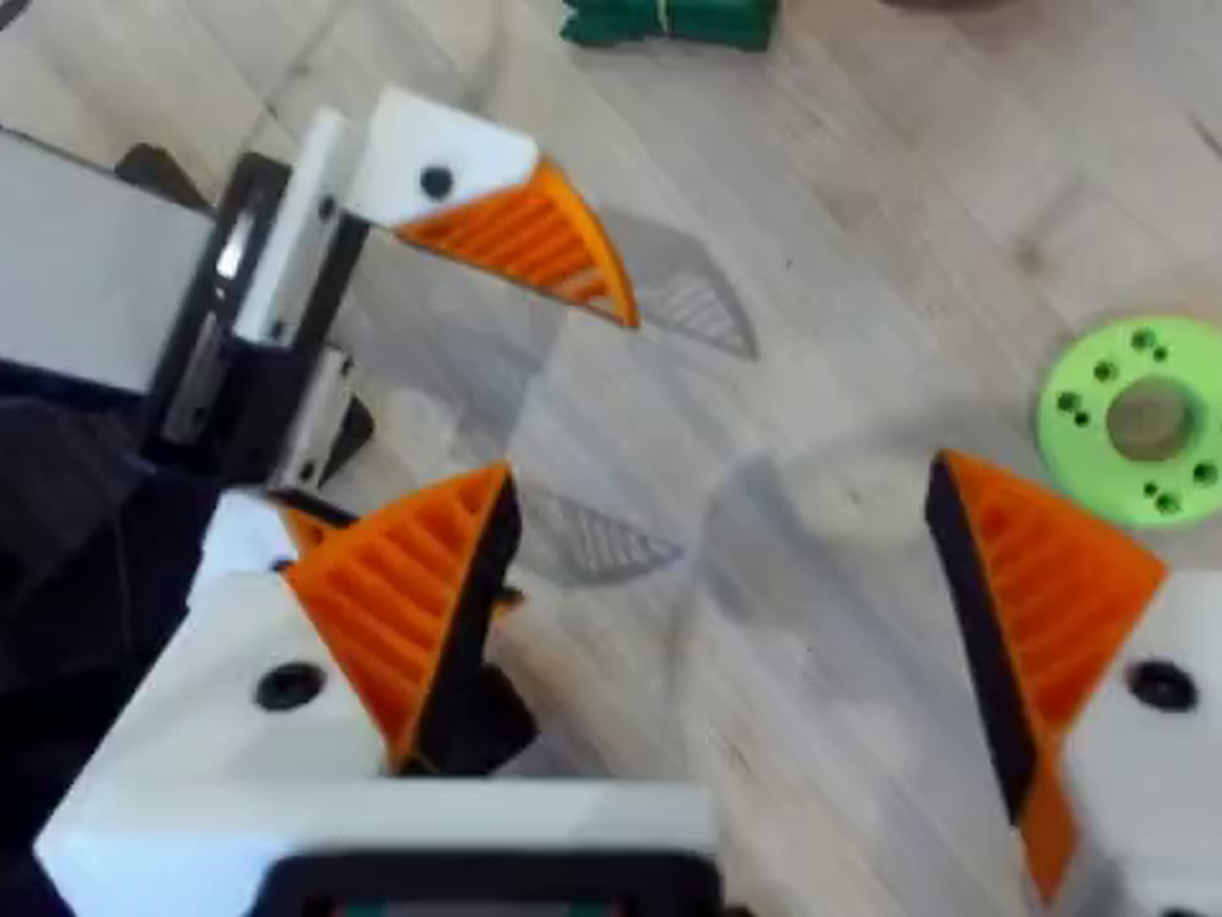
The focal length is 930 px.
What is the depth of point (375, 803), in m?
0.115
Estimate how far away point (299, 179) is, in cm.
26.7
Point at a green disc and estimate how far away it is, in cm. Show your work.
Position in the image: (1154, 419)
Endpoints: (1154, 317), (1154, 526)
Size in the image = 526 - 317 = 209 px
Physical size ≈ 8.6 cm
Distance from the camera = focal length * physical size / size in the image = 930 * 8.6 / 209 = 38.3 cm
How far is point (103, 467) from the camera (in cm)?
49.4
